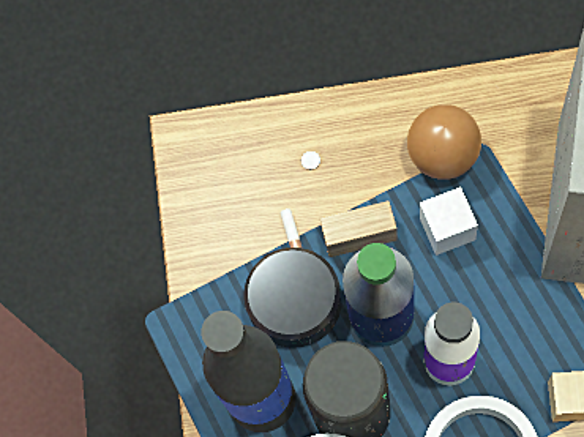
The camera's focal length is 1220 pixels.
The bottle at 379,295 — depth? (Unit: centimeters)

96.3 cm

Say which is more distant from the camera: the block at 573,396 or the spot at 378,73.

The spot at 378,73

Work out how far the spot at 444,237 is from the camera's viewpoint. (Unit: centimeters)

106.6 cm

